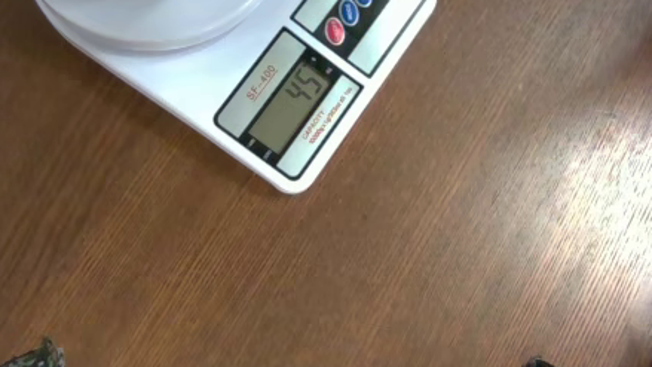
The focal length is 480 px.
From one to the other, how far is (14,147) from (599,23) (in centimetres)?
36.4

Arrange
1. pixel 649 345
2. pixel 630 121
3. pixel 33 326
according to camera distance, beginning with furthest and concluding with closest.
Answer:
pixel 630 121, pixel 649 345, pixel 33 326

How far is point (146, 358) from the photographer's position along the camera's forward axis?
24.5 cm

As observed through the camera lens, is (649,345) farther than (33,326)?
Yes

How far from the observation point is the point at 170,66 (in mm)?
257

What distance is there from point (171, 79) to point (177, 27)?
0.087 ft

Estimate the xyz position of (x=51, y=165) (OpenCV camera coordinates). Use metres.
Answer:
(-0.154, -0.010, 0.261)

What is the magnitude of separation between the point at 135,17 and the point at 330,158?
0.417 ft

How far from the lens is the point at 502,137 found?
0.976 ft

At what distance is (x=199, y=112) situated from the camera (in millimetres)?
254

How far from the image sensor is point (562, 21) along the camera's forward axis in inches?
12.58

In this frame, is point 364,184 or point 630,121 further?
point 630,121

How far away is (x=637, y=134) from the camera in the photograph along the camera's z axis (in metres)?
0.309

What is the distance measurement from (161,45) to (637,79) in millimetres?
289

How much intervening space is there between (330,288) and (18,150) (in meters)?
0.191

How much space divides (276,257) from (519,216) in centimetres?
14.3

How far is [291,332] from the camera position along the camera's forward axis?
0.845 ft

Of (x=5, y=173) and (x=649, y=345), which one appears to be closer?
(x=5, y=173)

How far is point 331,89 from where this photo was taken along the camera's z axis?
0.892 feet

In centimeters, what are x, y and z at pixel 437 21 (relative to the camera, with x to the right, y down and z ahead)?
(6.8, -10.0, 30.8)

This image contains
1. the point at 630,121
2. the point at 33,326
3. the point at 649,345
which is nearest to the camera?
the point at 33,326

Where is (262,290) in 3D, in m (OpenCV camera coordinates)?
(-0.035, 0.059, 0.260)

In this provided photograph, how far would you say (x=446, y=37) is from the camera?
0.307 m
